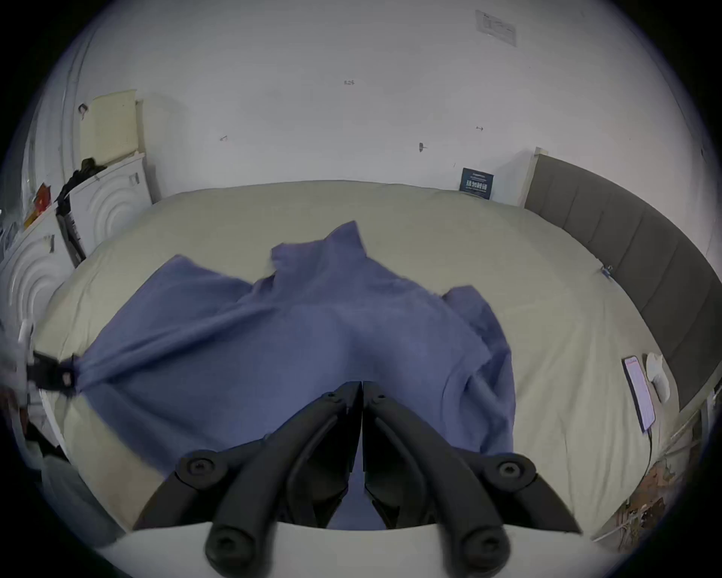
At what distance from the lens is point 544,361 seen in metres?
0.204

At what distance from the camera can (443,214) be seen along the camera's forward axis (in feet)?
1.832

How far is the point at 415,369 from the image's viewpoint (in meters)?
0.194

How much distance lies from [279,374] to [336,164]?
3.102ft

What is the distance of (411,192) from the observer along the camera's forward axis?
73.9 cm

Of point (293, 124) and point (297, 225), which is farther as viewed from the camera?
point (293, 124)

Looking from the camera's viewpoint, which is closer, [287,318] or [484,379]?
[484,379]

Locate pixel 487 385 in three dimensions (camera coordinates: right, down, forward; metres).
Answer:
(0.129, 0.098, 0.180)

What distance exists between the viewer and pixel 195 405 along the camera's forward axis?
0.151 meters

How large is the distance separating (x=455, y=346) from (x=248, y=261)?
1.127 ft

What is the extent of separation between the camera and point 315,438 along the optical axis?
61 millimetres

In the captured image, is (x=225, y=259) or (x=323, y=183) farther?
(x=323, y=183)

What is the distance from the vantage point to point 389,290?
0.913 feet

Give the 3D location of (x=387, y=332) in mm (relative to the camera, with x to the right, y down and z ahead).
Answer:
(28, 46, 224)

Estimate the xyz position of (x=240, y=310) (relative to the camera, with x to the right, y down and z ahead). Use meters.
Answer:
(-0.149, 0.026, 0.235)

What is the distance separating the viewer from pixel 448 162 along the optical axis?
830 mm

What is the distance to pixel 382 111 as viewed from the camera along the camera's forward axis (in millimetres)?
707

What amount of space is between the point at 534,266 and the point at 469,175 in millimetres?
710

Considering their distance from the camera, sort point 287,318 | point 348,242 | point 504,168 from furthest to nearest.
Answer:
point 504,168
point 348,242
point 287,318

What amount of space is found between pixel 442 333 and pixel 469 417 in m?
0.096

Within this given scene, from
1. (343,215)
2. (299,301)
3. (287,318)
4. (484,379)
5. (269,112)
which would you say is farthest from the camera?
(269,112)

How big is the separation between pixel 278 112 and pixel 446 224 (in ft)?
2.941

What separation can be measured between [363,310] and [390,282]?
67mm
